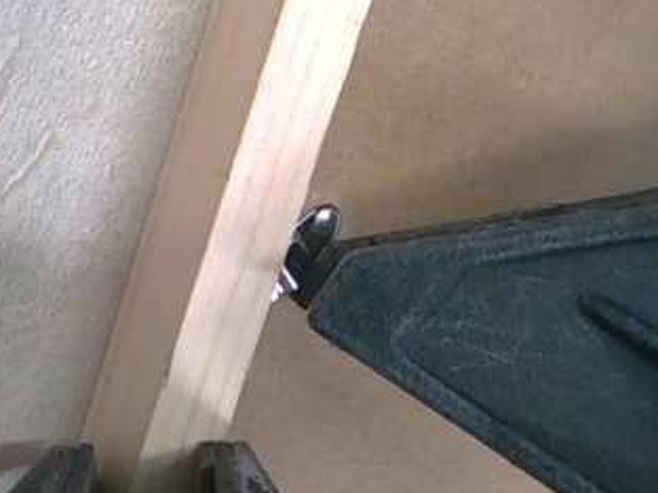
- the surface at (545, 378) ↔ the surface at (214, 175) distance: 5.5 cm
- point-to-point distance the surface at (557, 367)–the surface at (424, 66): 6.2 cm
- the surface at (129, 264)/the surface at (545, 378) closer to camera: the surface at (545, 378)
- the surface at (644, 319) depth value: 12.7 cm
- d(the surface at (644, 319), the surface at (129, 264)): 7.8 cm
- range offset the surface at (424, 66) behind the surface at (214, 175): 2.8 cm
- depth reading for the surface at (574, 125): 19.0 cm
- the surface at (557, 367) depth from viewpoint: 12.7 cm
